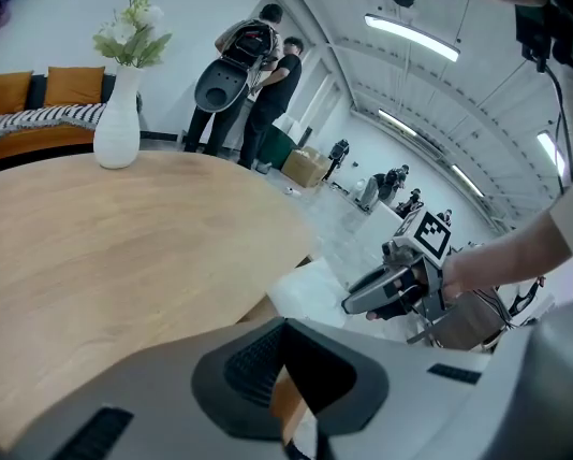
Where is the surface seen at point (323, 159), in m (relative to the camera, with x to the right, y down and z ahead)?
(0.697, -1.333, 2.936)

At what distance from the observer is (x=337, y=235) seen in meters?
1.817

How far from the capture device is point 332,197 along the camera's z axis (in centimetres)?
351.9

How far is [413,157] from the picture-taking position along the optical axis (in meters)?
4.024

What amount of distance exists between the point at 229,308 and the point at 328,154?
18.207 feet

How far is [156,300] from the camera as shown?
131 mm

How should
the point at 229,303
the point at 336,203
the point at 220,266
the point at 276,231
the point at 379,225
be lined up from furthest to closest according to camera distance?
the point at 336,203 → the point at 379,225 → the point at 276,231 → the point at 220,266 → the point at 229,303

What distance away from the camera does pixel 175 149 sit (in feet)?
5.029

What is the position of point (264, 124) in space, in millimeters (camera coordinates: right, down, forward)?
(-223, -1109, 1547)

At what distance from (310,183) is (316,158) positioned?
452 mm

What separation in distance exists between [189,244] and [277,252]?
0.152 metres

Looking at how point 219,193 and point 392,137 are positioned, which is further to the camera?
point 392,137

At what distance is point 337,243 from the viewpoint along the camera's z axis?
1654 millimetres

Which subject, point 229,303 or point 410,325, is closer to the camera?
point 229,303

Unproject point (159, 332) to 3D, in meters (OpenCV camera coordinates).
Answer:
(-0.119, 0.094, 0.111)

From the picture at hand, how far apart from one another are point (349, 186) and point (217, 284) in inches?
221.85

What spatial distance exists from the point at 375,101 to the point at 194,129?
4.569 metres

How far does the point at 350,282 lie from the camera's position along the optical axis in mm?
1201

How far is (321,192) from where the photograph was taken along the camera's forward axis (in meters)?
3.282

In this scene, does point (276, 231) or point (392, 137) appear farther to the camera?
point (392, 137)

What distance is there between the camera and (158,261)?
0.164 meters

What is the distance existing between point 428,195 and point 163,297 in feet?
19.912

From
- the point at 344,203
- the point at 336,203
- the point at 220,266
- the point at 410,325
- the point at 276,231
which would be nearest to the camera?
the point at 220,266
